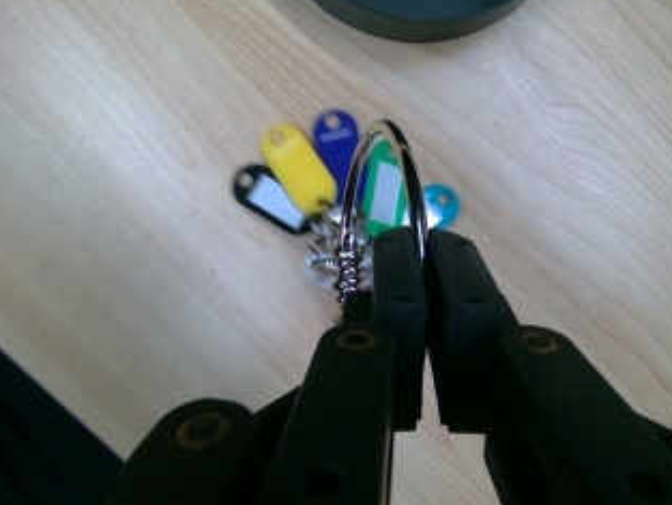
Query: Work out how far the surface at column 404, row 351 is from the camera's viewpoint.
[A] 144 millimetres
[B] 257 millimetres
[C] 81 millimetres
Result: [C]
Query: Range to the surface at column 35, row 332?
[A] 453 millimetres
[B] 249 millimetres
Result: [B]
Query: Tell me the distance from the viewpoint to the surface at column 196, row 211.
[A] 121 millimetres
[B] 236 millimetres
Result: [B]
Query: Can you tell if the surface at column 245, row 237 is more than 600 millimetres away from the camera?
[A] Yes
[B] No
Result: [B]
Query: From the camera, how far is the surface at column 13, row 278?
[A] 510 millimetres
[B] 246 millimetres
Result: [B]
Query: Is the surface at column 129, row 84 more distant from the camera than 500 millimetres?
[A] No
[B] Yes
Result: [A]
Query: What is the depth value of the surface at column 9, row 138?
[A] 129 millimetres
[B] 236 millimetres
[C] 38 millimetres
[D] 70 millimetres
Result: [B]
